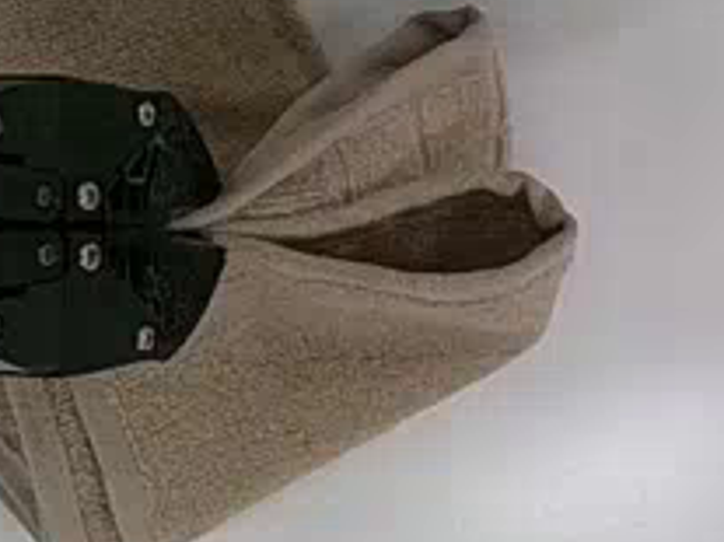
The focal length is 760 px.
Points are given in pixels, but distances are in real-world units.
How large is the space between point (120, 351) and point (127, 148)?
44 mm

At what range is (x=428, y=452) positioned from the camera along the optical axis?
33.2cm

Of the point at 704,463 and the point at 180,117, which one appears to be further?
the point at 704,463

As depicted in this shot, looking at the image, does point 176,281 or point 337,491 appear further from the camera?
point 337,491

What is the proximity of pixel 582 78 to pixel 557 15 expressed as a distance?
0.03 metres

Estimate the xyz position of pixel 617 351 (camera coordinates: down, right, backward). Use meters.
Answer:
(0.039, 0.122, -0.353)

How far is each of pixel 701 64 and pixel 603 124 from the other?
6.3 cm

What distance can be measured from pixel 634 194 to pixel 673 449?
0.14 metres

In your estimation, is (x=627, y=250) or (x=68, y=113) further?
(x=627, y=250)

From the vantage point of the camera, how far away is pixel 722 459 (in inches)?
15.28

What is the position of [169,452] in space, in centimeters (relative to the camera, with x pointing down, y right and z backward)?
(5.9, -6.1, -26.3)

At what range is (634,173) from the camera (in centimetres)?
33.7

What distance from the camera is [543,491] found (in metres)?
0.35

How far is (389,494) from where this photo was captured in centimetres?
32.9

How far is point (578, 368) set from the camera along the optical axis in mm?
348

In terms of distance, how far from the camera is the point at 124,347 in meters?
0.17

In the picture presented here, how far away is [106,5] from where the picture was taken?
0.859 feet

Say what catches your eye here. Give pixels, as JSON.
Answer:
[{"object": "towel", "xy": [320, 382]}]
